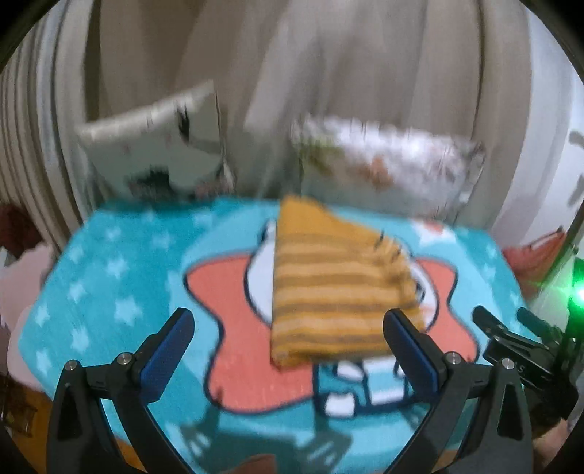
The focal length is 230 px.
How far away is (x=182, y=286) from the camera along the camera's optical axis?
330 mm

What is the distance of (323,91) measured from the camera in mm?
370

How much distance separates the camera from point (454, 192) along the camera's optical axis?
44.7 cm

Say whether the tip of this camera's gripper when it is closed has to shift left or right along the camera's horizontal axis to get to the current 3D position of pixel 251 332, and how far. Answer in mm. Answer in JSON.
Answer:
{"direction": "left", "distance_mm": 51}

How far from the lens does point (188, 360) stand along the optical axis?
244mm

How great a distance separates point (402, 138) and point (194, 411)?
60.3 centimetres

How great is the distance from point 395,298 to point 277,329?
16.3cm

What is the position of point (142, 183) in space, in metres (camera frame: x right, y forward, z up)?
(-0.322, 0.404, 0.133)

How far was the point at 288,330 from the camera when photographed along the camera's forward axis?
0.247m

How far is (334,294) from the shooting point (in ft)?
0.914

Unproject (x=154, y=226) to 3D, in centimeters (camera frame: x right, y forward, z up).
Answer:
(-29.3, 42.5, 3.8)

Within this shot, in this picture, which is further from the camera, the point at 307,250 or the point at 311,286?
the point at 307,250

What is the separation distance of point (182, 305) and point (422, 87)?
0.639 metres

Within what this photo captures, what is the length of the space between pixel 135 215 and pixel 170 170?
6.56 inches

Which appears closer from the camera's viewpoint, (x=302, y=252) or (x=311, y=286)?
(x=311, y=286)

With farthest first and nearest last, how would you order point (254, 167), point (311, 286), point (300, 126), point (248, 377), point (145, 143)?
point (254, 167), point (300, 126), point (145, 143), point (311, 286), point (248, 377)

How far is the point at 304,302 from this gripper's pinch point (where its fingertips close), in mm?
146

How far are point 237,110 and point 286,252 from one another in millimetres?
315

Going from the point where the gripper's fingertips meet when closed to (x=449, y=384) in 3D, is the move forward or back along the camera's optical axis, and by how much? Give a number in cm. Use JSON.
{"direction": "back", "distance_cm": 8.2}

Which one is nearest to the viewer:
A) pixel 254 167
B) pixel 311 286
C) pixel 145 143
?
pixel 311 286

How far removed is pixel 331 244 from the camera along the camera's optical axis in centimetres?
34.7

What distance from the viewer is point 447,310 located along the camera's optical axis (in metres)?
0.321

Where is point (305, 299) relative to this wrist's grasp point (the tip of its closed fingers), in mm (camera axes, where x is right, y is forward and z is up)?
(20, 143, -33)

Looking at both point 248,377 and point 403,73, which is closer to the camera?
point 248,377

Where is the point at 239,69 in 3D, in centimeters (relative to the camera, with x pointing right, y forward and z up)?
(-9.8, 33.9, 34.9)

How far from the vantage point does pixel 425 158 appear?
40.7 centimetres

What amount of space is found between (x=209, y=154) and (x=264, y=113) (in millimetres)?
143
